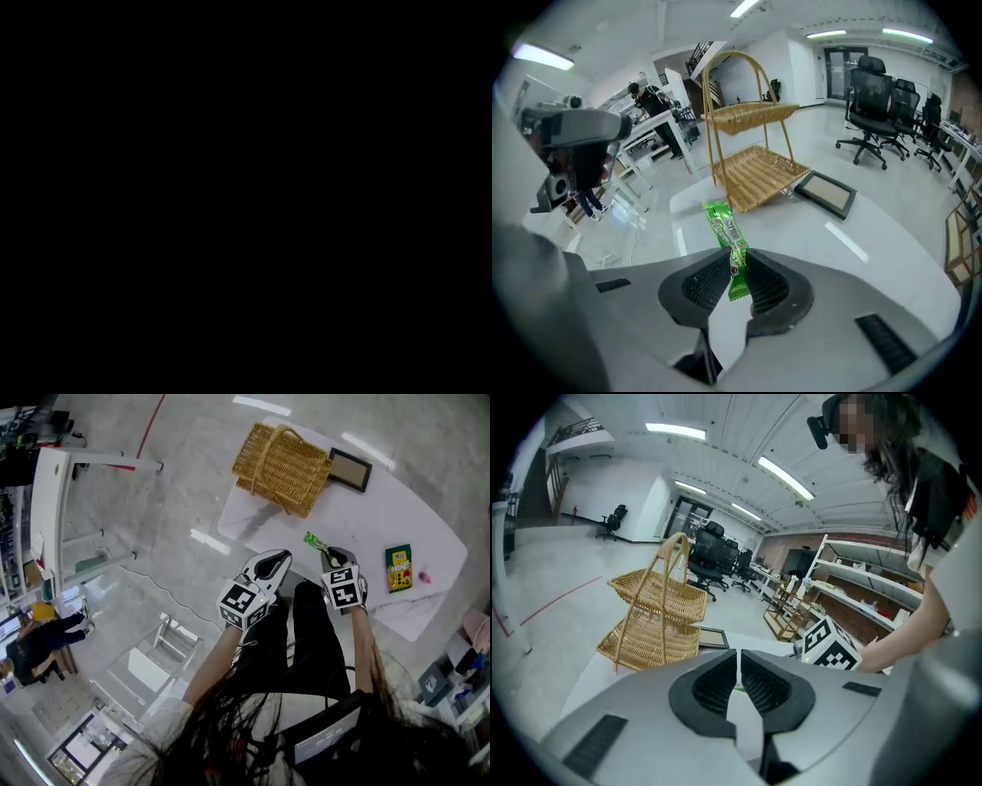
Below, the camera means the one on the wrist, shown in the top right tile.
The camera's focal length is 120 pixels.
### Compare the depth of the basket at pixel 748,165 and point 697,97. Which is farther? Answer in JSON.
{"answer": "point 697,97"}

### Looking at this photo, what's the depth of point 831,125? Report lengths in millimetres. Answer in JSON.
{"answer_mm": 1730}

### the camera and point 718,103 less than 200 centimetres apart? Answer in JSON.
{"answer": false}

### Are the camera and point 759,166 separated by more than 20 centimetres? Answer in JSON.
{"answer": true}

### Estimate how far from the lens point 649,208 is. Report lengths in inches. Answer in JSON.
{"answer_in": 44.9}

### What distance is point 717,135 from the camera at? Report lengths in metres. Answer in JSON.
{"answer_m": 0.211}

